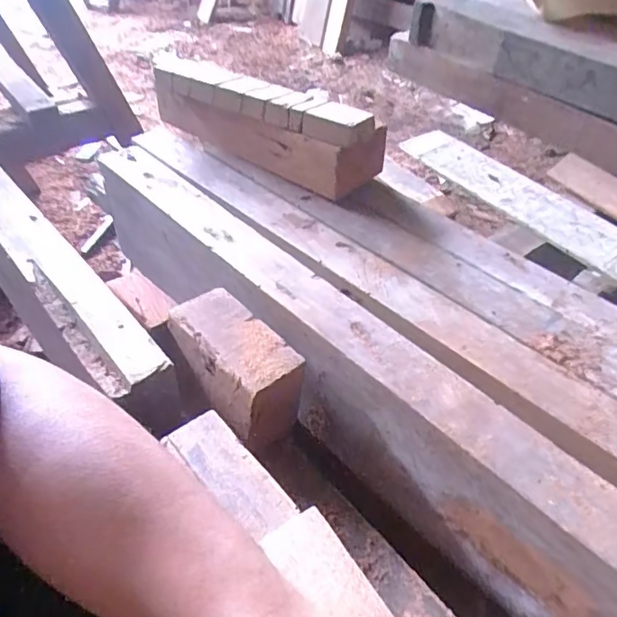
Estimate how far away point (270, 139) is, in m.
0.563
